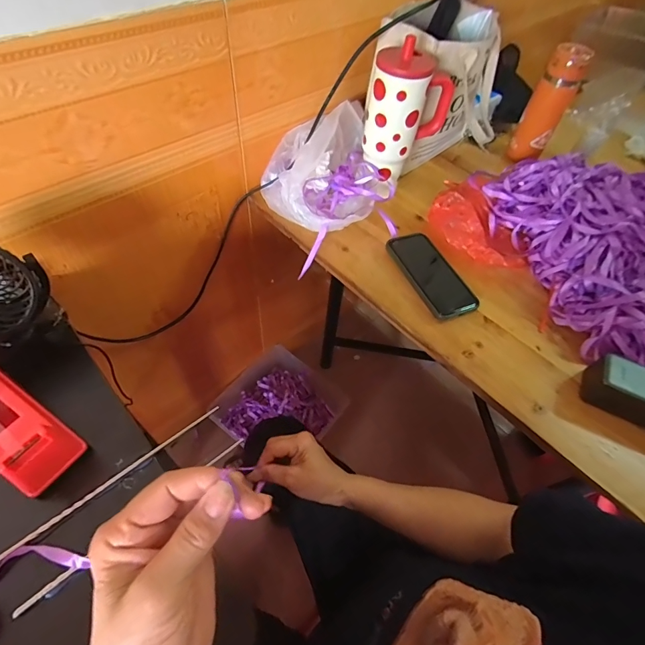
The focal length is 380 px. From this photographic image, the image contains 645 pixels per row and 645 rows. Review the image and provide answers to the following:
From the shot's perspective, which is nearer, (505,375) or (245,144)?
(505,375)

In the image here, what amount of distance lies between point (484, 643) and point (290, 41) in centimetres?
73.1

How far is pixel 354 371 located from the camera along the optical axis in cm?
132.4

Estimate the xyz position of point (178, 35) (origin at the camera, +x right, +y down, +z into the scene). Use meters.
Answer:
(-0.175, -0.347, 0.455)

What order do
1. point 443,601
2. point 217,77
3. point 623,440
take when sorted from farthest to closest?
point 217,77
point 623,440
point 443,601

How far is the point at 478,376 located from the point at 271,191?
17.78 inches

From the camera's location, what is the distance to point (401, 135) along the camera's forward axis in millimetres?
597

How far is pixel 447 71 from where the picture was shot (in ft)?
2.026

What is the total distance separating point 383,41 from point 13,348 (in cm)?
70.9

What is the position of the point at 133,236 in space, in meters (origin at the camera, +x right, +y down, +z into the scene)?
(-0.302, -0.137, 0.600)

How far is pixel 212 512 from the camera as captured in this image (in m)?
0.210

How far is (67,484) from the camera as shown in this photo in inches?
15.10

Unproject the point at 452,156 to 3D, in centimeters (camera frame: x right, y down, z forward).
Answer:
(29.5, -37.5, 85.2)

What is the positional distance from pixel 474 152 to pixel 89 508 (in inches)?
36.39

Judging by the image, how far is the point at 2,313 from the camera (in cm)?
39.9

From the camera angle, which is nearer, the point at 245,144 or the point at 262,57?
the point at 262,57

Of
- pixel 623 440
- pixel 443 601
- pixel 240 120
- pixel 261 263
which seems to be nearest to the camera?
pixel 443 601

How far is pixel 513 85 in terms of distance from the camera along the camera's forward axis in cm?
93.3

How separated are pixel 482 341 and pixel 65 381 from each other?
0.538 metres

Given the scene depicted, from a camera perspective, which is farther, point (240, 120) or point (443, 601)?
point (240, 120)

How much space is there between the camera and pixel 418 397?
1.225 m

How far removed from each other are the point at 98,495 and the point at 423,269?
0.646m

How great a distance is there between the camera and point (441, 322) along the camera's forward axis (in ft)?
1.790
